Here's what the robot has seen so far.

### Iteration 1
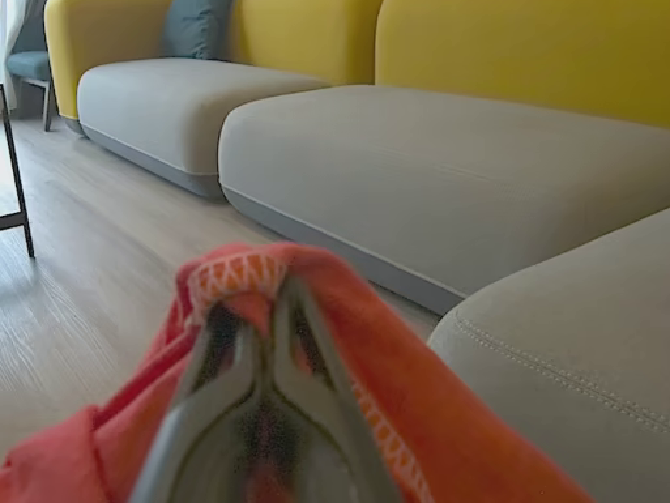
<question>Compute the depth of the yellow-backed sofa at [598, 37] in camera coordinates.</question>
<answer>1.38 m</answer>
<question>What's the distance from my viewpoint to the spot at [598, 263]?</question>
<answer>0.71 m</answer>
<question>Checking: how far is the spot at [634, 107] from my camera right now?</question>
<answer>1.35 m</answer>

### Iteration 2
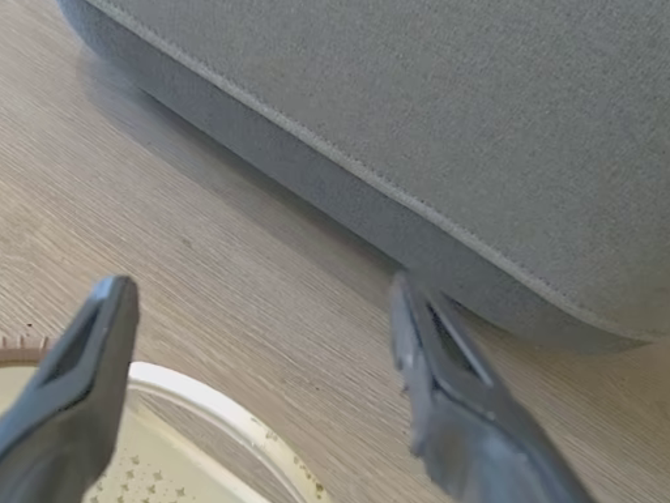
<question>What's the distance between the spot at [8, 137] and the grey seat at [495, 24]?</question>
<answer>0.39 m</answer>

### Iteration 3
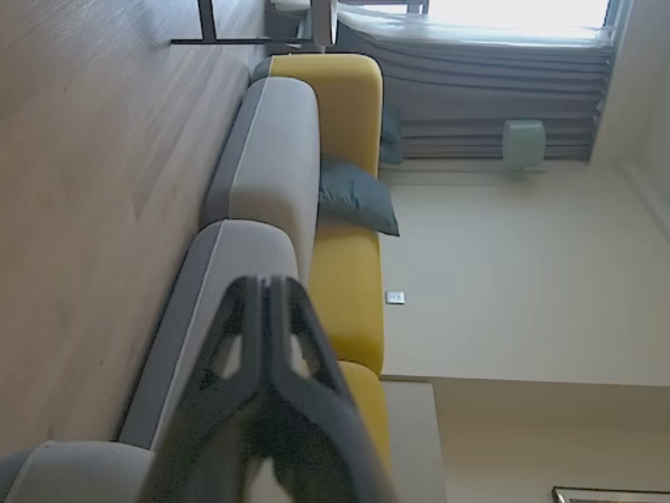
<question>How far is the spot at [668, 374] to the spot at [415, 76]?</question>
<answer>2.00 m</answer>
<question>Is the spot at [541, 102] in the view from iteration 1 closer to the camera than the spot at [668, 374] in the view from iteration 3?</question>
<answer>Yep</answer>
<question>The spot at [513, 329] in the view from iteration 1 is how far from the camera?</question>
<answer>0.63 m</answer>
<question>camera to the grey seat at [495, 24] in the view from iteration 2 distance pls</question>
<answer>0.34 m</answer>
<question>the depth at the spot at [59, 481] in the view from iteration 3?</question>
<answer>0.74 m</answer>
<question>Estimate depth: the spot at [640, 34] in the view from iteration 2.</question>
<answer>0.32 m</answer>
